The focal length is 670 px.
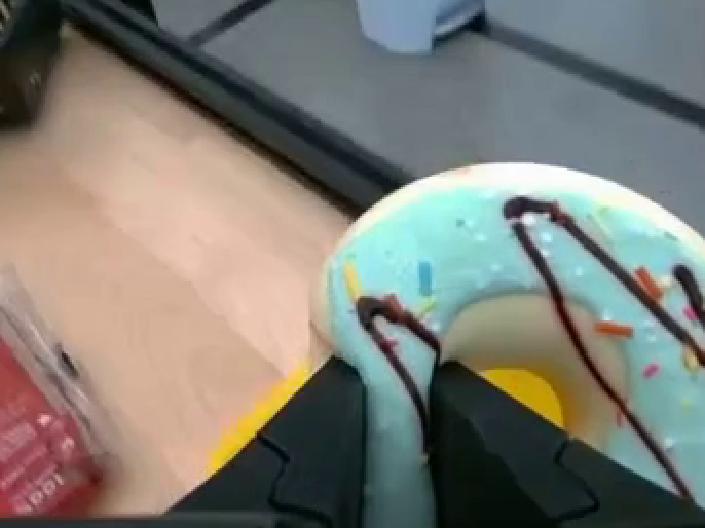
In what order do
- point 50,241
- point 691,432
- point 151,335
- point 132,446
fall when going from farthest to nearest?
point 50,241 → point 151,335 → point 132,446 → point 691,432

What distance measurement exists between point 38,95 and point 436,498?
0.306 metres

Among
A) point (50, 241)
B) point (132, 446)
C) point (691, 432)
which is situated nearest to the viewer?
point (691, 432)

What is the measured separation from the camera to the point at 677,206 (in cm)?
130.5

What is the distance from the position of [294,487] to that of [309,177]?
218mm

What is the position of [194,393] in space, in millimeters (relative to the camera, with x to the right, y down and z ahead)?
(-54, 44, 222)

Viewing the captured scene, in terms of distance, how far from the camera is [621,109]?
1.494m

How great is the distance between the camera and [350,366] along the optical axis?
99 millimetres

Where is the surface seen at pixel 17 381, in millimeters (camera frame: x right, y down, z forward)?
(-112, 39, 214)

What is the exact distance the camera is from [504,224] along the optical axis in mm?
98

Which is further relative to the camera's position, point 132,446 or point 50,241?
point 50,241

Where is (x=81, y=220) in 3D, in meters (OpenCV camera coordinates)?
(-0.116, -0.018, 0.276)

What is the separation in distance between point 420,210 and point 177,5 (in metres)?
2.124

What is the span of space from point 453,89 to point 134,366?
4.848 ft

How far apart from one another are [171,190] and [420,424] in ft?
0.705

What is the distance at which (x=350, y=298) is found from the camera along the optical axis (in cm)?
9.7

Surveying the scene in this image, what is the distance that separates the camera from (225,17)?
1.921m

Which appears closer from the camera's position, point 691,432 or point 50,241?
point 691,432

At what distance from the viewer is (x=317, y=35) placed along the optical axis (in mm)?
1806

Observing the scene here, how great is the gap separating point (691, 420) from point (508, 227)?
3.7cm

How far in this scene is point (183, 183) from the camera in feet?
0.929

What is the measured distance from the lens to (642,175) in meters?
1.368
